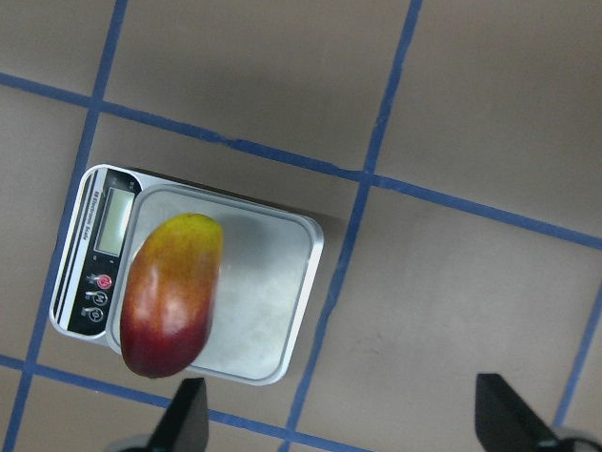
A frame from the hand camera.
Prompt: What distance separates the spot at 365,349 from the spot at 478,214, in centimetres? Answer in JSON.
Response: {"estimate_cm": 15.6}

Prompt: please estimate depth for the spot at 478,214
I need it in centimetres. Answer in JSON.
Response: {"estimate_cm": 38.9}

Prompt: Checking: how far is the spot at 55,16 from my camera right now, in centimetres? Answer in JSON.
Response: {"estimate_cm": 37.3}

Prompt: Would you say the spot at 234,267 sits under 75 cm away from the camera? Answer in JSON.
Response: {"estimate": true}

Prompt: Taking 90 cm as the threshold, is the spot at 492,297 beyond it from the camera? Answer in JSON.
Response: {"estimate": false}

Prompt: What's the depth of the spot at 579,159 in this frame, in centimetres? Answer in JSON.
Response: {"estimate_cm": 38.7}

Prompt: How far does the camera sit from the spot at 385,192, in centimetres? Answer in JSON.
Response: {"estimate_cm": 38.6}

